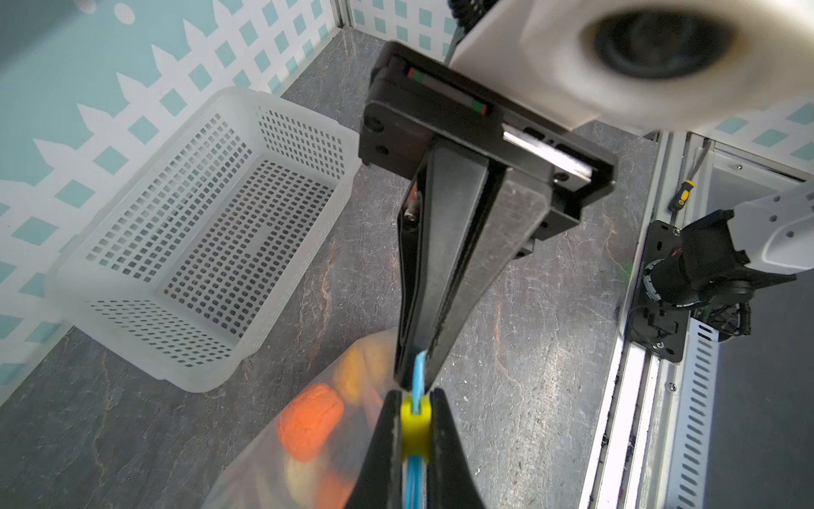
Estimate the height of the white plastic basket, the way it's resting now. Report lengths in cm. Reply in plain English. It's 10.6 cm tall.
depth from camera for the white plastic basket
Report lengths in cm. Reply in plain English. About 43.7 cm from the camera.
